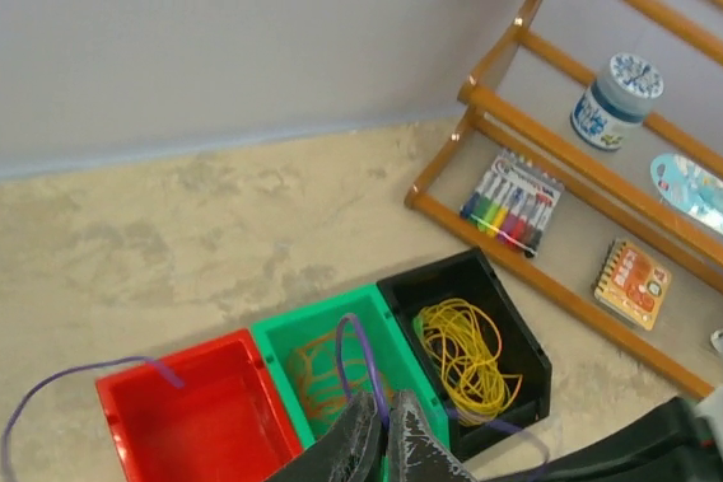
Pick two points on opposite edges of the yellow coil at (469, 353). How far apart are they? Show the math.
Actual size ≈ 13.0 cm
Edge pixels: (445, 301), (498, 415)
Size in the image = √((498 − 445)² + (415 − 301)²) = 126 px
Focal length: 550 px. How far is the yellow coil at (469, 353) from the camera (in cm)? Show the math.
Depth = focal length × actual size / size in the image = 550 × 13.0 / 126 = 56.7 cm
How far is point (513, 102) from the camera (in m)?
0.57
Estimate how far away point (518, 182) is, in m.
0.68
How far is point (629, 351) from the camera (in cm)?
63.9
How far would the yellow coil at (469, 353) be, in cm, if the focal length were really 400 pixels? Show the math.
Depth = focal length × actual size / size in the image = 400 × 13.0 / 126 = 41.3 cm
